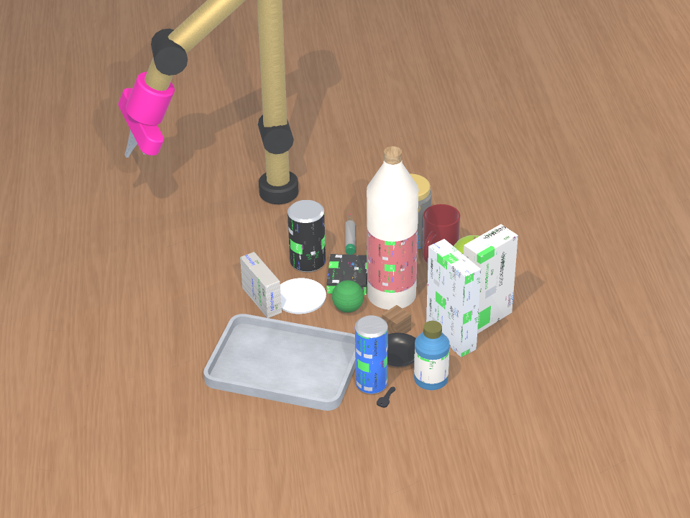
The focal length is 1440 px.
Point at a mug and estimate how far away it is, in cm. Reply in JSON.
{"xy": [440, 226], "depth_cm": 258.7}
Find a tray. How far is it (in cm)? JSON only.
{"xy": [282, 362], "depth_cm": 245.0}
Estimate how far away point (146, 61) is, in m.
3.21
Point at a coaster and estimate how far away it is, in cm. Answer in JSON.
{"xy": [302, 296], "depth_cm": 258.1}
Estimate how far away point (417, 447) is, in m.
2.30
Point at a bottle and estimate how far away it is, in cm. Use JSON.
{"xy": [431, 357], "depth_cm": 235.0}
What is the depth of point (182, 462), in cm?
228.0
